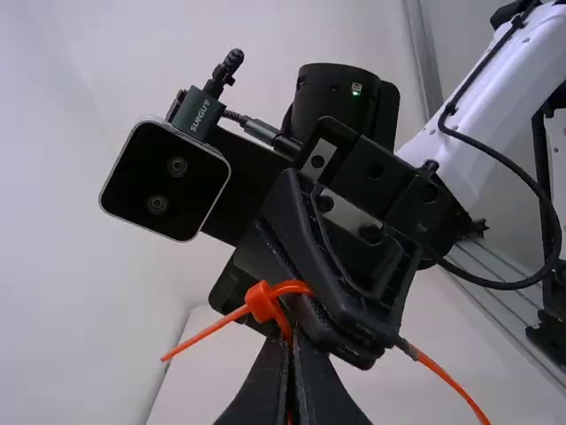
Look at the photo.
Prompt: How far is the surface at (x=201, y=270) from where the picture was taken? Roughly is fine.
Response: Close to 99 cm.

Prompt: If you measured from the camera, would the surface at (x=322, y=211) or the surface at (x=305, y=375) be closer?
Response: The surface at (x=305, y=375), I think.

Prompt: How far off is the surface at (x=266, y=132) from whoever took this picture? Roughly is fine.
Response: 20 cm from the camera.

